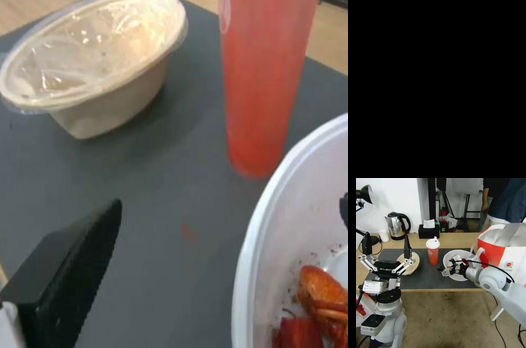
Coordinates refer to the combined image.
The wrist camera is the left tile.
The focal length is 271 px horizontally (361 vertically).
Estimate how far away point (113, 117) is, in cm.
30.1
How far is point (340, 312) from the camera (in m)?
0.180
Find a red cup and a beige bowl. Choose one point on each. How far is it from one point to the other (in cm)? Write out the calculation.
Red cup: pixel (263, 69), depth ≈ 19.9 cm
Beige bowl: pixel (91, 59), depth ≈ 34.2 cm
Offset in the image plane ≈ 19.6 cm
Depth offset = 34.2 − 19.9 = 14.3 cm
Straight-line distance = √(offset in the image plane² + depth offset²) = √(19.6² + 14.3²) = 24.3 cm
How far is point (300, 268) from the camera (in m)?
0.207
